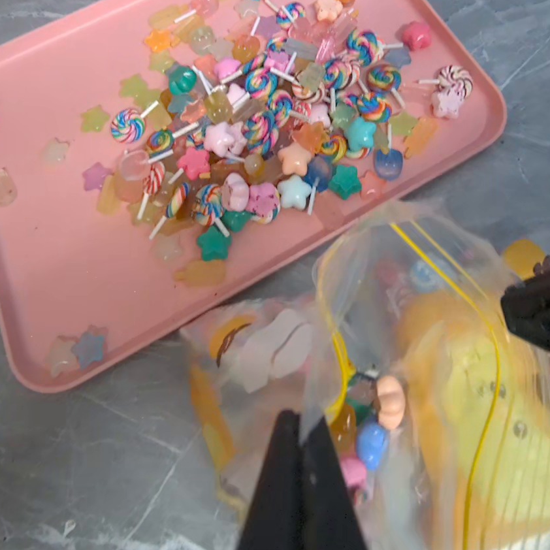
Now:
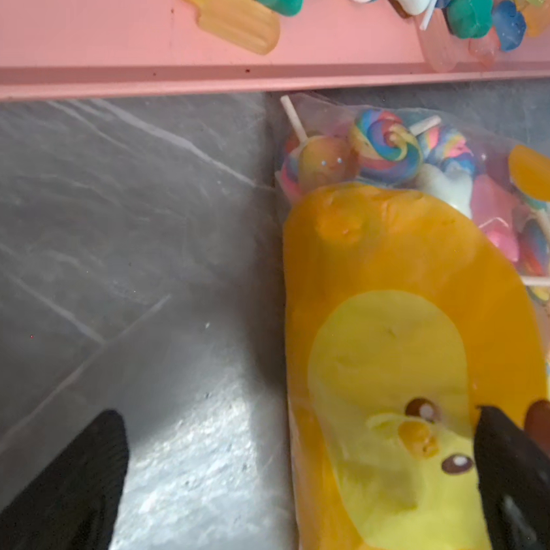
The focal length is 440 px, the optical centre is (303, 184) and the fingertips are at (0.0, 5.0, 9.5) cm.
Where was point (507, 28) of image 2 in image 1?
[383, 168]
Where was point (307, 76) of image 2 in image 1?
[246, 280]
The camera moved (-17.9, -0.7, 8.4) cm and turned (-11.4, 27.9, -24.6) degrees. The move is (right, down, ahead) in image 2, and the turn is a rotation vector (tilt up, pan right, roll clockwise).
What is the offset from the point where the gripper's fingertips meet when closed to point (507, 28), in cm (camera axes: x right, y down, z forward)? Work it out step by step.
Same point in image 1: (383, 168)
Lens distortion: small
With the camera's turn undone = (383, 168) rotated by (11.4, -27.9, 24.6) degrees = (188, 67)
Parallax in x = 188 - 507 = -319 px
Pixels from centre = 188 - 303 = -115 px
Depth = (focal length × move right - pixels from centre × move ahead) / parallax = (440 × (-17.9) - (-115) × 8.4) / (-319) = (-7876 - (-966)) / (-319) = -6910 / (-319) = 21.7 cm
Right of the camera ≈ 10.1 cm
Down from the camera ≈ -7.2 cm
Offset = (right, down, depth) - fingertips = (10.1, -7.2, 21.7) - (0.0, 5.0, 9.5) = (10.1, -12.2, 12.2) cm
Between the fingers? no
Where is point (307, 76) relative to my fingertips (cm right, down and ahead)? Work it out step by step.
Same point in image 1: (246, 280)
Lens distortion: small
With the camera's turn undone = (246, 280) rotated by (11.4, -27.9, 24.6) degrees = (-23, 112)
Parallax in x = -23 - 307 = -330 px
Pixels from centre = -23 - 303 = -326 px
Depth = (focal length × move right - pixels from centre × move ahead) / parallax = (440 × (-17.9) - (-326) × 8.4) / (-330) = (-7876 - (-2738.4)) / (-330) = -5137.6 / (-330) = 15.6 cm
Right of the camera ≈ 0.1 cm
Down from the camera ≈ -3.6 cm
Offset = (right, down, depth) - fingertips = (0.1, -3.6, 15.6) - (0.0, 5.0, 9.5) = (0.1, -8.6, 6.1) cm
Between the fingers? no
